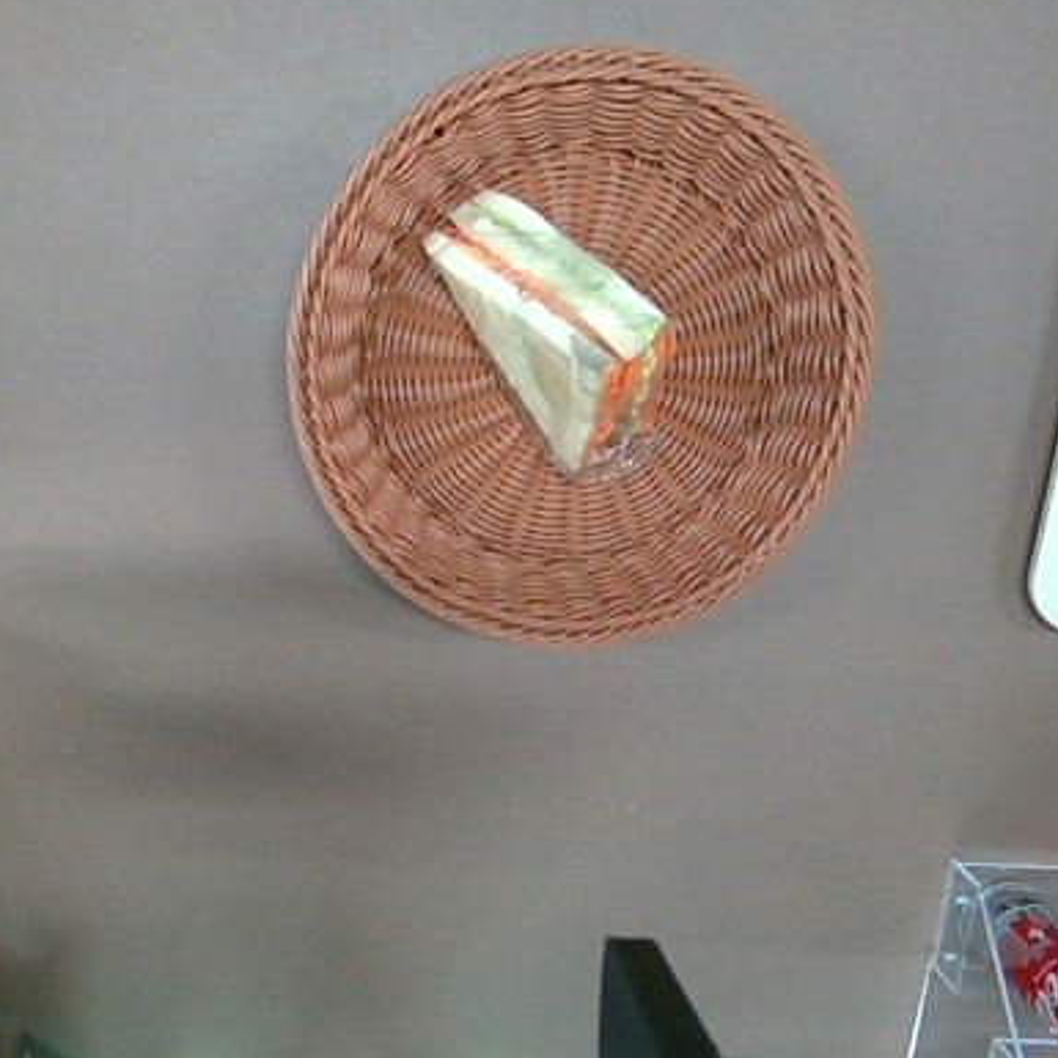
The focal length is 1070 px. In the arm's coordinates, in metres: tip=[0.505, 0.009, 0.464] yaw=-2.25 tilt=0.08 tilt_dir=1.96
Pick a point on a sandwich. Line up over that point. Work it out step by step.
Sandwich: at (556, 331)
Where the gripper would land: (380, 524)
Offset right in the picture ≈ 0.082 m
Offset up in the picture ≈ 0.098 m
Picture right, in the arm's axes = (cos(yaw), sin(yaw)) = (cos(-2.25), sin(-2.25)) = (-0.628, -0.778)
Picture up, in the arm's axes = (-sin(yaw), cos(yaw)) = (0.778, -0.628)
Move = offset right · picture right + offset up · picture up = 0.082 · (-0.628, -0.778) + 0.098 · (0.778, -0.628) = (0.025, -0.125) m
New position = tip + move = (0.505, 0.009) + (0.025, -0.125) = (0.530, -0.116) m
Length of the move = √(0.025² + (-0.125)²) = 0.127 m
Already lined up (within 0.02 m)? 0.127 ≥ 0.02, so no
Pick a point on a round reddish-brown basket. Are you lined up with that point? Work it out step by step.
Round reddish-brown basket: at (397, 501)
Where the gripper would land: (380, 524)
Offset right in the picture ≈ 0.009 m
Offset up in the picture ≈ 0.010 m
Picture right, in the arm's axes = (cos(yaw), sin(yaw)) = (cos(-2.25), sin(-2.25)) = (-0.628, -0.778)
Picture up, in the arm's axes = (-sin(yaw), cos(yaw)) = (0.778, -0.628)
Move = offset right · picture right + offset up · picture up = 0.009 · (-0.628, -0.778) + 0.010 · (0.778, -0.628) = (0.002, -0.013) m
New position = tip + move = (0.505, 0.009) + (0.002, -0.013) = (0.507, -0.004) m
Length of the move = √(0.002² + (-0.013)²) = 0.013 m
Lined up (within 0.02 m)? 0.013 < 0.02, so yes
